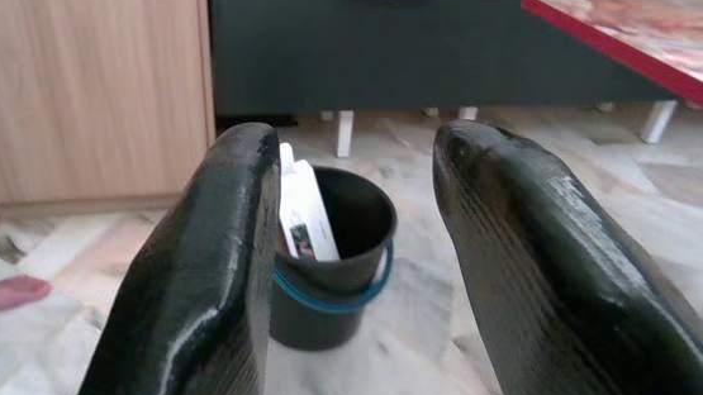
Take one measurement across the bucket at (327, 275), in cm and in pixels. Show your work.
True size ≈ 35.6 cm
Opposite edges: (295, 348), (370, 182)
Apparent size = √((370 − 295)² + (348 − 182)²) = 182 px
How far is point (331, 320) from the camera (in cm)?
94.3
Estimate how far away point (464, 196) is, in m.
0.081
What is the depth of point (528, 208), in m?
0.066
